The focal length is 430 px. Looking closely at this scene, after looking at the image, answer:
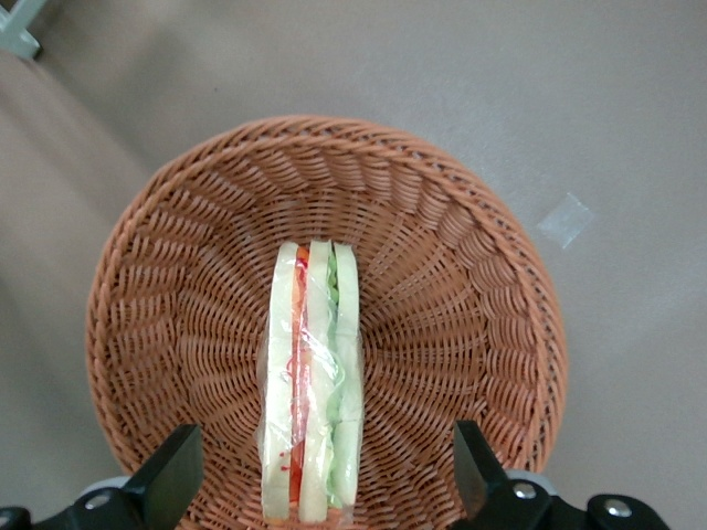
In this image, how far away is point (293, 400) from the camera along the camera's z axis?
0.213m

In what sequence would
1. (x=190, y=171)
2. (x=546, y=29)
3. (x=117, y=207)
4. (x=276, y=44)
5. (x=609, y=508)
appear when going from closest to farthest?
1. (x=609, y=508)
2. (x=190, y=171)
3. (x=546, y=29)
4. (x=276, y=44)
5. (x=117, y=207)

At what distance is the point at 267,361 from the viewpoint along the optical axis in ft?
0.749

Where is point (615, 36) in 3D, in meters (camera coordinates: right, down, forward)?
(0.161, -0.146, 0.265)

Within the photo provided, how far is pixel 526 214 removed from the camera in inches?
11.20

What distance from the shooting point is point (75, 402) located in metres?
0.343

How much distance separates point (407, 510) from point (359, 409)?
0.388 ft

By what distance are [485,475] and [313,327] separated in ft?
0.470

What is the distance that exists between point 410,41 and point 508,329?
0.195 m

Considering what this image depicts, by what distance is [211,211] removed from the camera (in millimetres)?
281

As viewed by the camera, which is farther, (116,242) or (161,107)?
(161,107)

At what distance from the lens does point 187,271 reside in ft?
1.003

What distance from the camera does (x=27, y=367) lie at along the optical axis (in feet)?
1.128

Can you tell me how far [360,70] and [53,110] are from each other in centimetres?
22.8

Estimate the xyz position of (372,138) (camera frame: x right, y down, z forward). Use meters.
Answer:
(0.009, -0.073, 0.234)

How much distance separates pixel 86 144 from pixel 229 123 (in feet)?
0.364

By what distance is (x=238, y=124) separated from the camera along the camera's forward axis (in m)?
0.299

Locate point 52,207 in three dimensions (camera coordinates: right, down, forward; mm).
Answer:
(-231, -49, 323)

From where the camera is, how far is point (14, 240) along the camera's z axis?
1.084 ft

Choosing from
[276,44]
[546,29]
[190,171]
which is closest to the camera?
[190,171]

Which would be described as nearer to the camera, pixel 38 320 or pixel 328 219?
pixel 328 219

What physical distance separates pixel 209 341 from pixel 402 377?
0.457 feet

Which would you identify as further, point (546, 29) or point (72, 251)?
point (72, 251)
